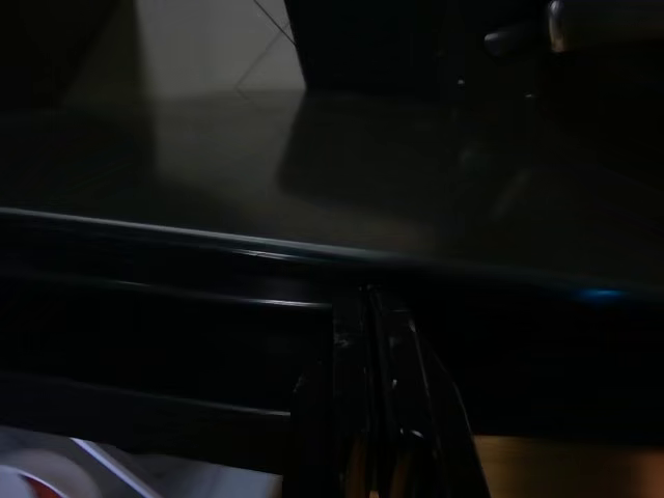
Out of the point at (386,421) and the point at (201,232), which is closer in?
The point at (386,421)
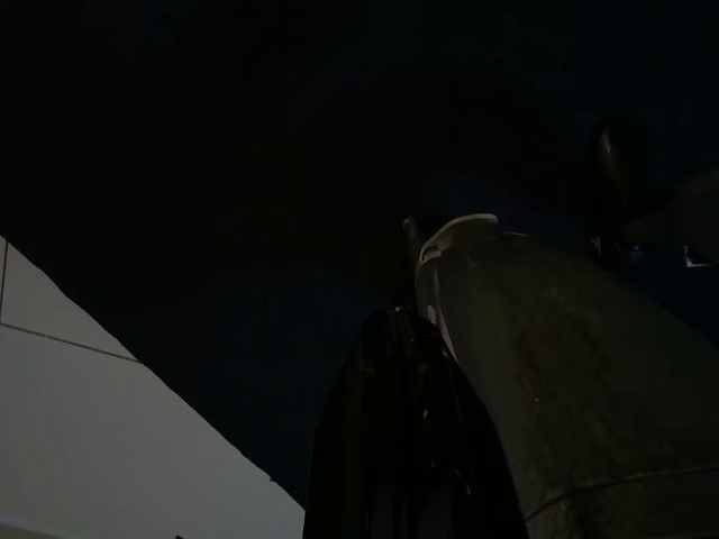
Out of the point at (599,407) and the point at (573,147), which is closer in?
The point at (599,407)
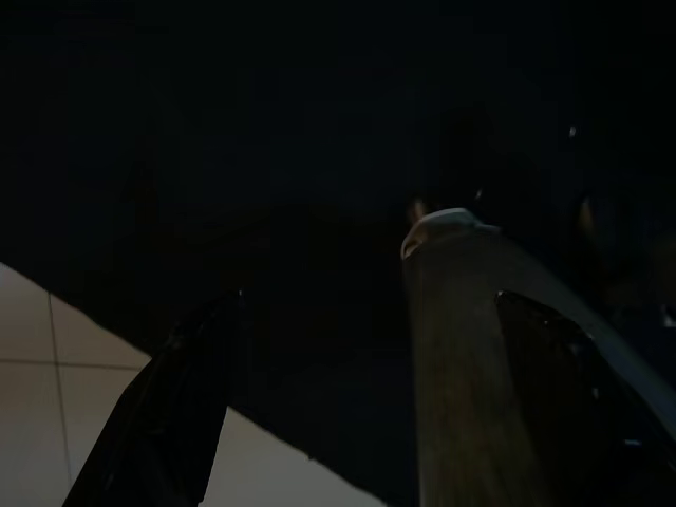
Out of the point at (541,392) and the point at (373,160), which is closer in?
The point at (541,392)
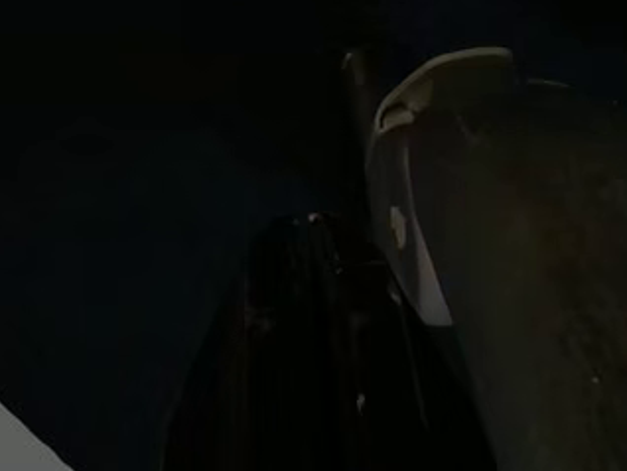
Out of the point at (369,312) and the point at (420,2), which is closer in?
The point at (369,312)
